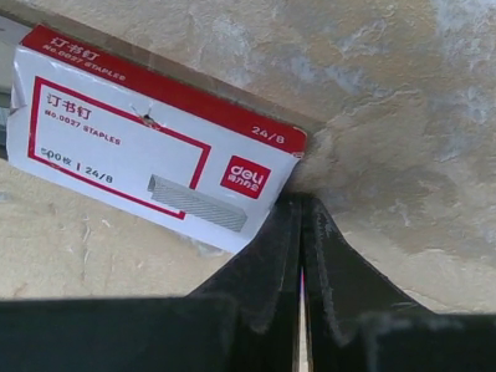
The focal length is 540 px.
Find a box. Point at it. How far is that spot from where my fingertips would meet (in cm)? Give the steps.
Where the fingertips would meet: pixel (300, 238), depth ~ 14.8 cm
Box: pixel (123, 134), depth ~ 12.8 cm
Ahead = object depth - fingertip depth = 12.8 - 14.8 = -2.0 cm
Right of the fingertips ~ -4.1 cm
Down from the fingertips ~ -2.8 cm
Total distance = sqrt(ahead**2 + right**2 + down**2) = sqrt((-2.0)**2 + (-4.1)**2 + (-2.8)**2) = 5.4 cm
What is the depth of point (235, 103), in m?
0.133
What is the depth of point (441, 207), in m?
0.145
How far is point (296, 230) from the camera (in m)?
0.115
